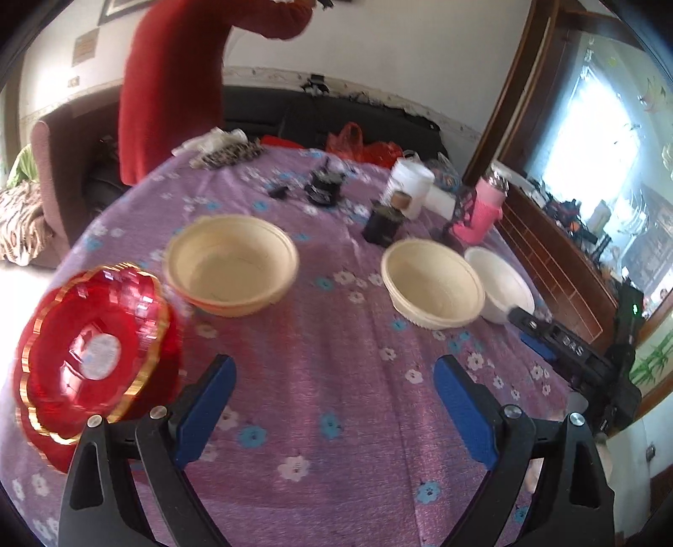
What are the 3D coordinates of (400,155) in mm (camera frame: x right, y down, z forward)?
(315, -626, 1122)

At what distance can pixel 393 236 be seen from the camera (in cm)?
40.5

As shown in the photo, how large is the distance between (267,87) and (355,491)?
181.7 centimetres

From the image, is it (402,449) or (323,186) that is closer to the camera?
(402,449)

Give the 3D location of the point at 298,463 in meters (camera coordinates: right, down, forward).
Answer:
(-0.030, 0.146, 0.174)

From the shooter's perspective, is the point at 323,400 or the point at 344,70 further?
the point at 344,70

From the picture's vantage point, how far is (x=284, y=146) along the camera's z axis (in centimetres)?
93.5

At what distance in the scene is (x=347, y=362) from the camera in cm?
25.6

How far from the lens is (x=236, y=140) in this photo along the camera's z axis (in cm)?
53.5

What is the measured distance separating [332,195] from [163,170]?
0.371 m

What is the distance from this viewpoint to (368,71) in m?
1.220

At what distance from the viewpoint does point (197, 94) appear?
1.704 feet

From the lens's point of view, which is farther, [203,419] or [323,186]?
[323,186]

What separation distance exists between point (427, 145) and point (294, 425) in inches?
63.42

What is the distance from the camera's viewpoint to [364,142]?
129.2 centimetres

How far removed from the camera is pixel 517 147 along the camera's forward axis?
1.105 meters

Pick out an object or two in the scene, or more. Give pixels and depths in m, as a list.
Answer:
- red bag (358,145): 1.058 m
- white bowl (500,286): 0.402 m
- purple flowered cloth (328,370): 0.244 m

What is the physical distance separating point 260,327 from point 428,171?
443 mm
